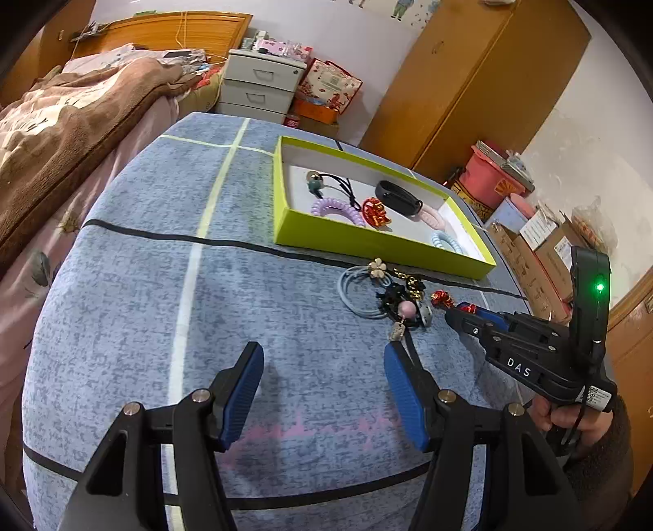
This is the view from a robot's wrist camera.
How far away does the spot at (395, 432) sit from the point where this was shot in mm? A rough figure will do. Number only.
=> 126
Tell me: the spot at (185, 311) or the spot at (274, 439), which is nearer the camera?
=> spot at (274, 439)
Along the viewing direction, how far away is the spot at (388, 360) in mm? A rough figure will do. Number only.
=> 111
Please report the distance between the lens and the spot at (222, 356). In mm, please. A rough figure will do. Number only.
=> 123
From where this photo was taken, how far away is the spot at (447, 344) in mm? A rough figure will do. Number only.
=> 194
Can you estimate how far the spot at (146, 105) is from the spot at (185, 311) in mm? A rough figure will do. Number only.
=> 632
Depth reading at the spot at (146, 105) in mm? A rough figure will do. Number only.
=> 388
